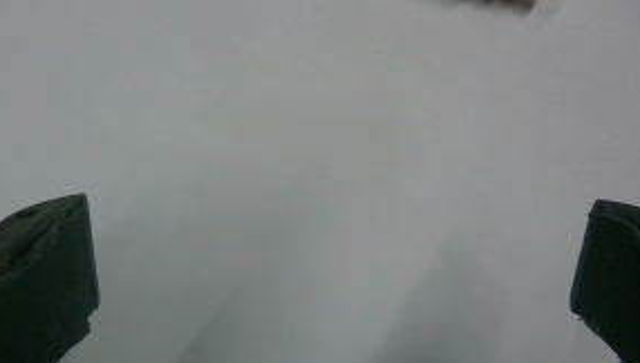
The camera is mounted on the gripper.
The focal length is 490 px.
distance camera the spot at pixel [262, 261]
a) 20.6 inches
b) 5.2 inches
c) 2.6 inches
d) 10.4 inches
b)
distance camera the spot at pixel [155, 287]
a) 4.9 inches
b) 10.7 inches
a)
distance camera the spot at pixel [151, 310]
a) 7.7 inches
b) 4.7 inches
b)
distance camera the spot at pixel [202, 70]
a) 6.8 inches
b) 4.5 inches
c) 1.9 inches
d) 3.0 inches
a)
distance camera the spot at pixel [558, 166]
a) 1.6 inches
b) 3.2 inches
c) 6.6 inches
c)
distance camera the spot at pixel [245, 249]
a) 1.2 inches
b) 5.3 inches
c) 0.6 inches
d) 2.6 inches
b)
